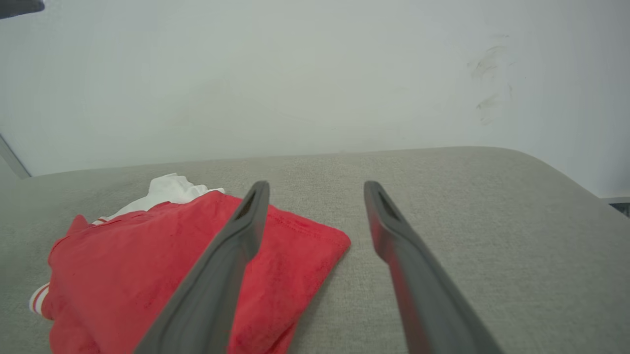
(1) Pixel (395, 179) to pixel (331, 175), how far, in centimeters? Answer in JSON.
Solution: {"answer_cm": 9.2}
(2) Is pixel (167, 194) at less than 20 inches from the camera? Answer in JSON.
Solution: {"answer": true}
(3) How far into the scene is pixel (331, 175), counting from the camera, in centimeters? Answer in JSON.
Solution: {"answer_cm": 36.0}
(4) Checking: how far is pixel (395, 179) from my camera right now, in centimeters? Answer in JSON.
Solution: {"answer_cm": 33.7}
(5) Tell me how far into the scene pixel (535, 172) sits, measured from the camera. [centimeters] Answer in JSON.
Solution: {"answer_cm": 33.5}
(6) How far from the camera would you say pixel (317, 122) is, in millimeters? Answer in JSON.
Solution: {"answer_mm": 611}
